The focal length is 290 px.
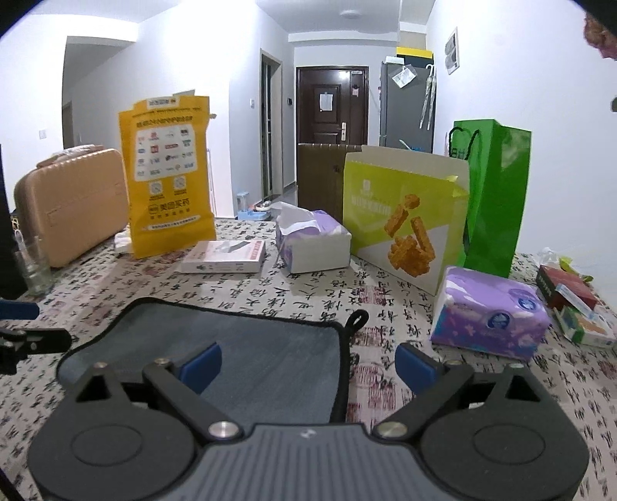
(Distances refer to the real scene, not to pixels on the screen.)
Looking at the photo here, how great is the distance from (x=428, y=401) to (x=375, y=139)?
15.347 feet

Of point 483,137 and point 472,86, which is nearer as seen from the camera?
point 483,137

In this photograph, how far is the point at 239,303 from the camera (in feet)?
1.229

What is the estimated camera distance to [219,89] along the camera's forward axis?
87.53 inches

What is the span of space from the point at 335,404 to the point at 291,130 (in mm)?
4710

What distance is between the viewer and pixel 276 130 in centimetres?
360.7

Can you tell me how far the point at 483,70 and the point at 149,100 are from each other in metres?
1.548

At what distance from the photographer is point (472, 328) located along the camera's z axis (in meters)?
0.268

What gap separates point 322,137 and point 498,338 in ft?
15.231

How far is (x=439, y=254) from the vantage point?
1.191 feet

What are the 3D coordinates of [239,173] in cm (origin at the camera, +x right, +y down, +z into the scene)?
(-75.3, -110.9, 282.9)

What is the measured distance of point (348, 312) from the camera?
359 mm

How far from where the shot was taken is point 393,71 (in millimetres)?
2235

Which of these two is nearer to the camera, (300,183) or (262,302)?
(262,302)

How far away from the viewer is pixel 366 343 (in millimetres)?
307

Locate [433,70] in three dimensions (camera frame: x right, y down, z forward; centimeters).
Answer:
(122.1, -207.4, 210.6)

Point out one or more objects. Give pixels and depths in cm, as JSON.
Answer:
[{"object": "green bag", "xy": [498, 192], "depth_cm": 34.9}, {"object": "purple tissue pack", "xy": [490, 316], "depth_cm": 25.5}]

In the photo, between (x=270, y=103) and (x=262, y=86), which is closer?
(x=262, y=86)
